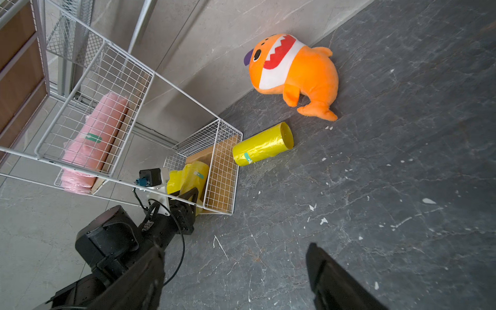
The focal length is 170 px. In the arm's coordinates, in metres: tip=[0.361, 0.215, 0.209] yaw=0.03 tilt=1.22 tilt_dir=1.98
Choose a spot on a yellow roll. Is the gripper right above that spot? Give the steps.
Yellow roll: at (272, 141)
Where the gripper would land: (355, 270)
Error right in the picture ≈ -0.062 m
Error up in the picture ≈ 0.191 m
Picture right, in the arm's axes = (cos(yaw), sin(yaw)) = (cos(0.03), sin(0.03)) = (1.000, 0.030)
Picture up, in the arm's axes = (-sin(yaw), cos(yaw)) = (-0.030, 1.000)
Move = error right * picture right + error up * picture up = -0.062 * (1.000, 0.030) + 0.191 * (-0.030, 1.000) = (-0.068, 0.189) m
Goal = tip + move = (0.361, 0.215) + (-0.068, 0.189) = (0.293, 0.404) m
Length of the move = sqrt((-0.068)^2 + 0.189^2) = 0.201 m
Lined up (within 0.02 m)? 0.201 >= 0.02, so no
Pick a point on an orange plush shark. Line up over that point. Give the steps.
Orange plush shark: at (292, 69)
Where the gripper would land: (355, 270)
Error right in the picture ≈ 0.014 m (measured in the arm's xy plane; from this camera angle, the point appears left of the landing spot)
Error up in the picture ≈ 0.288 m
Picture right, in the arm's axes = (cos(yaw), sin(yaw)) = (cos(0.03), sin(0.03)) = (1.000, 0.030)
Picture up, in the arm's axes = (-sin(yaw), cos(yaw)) = (-0.030, 1.000)
Move = error right * picture right + error up * picture up = 0.014 * (1.000, 0.030) + 0.288 * (-0.030, 1.000) = (0.005, 0.288) m
Goal = tip + move = (0.361, 0.215) + (0.005, 0.288) = (0.366, 0.503) m
Length of the move = sqrt(0.005^2 + 0.288^2) = 0.288 m
Lined up already (within 0.02 m)? 0.288 >= 0.02, so no
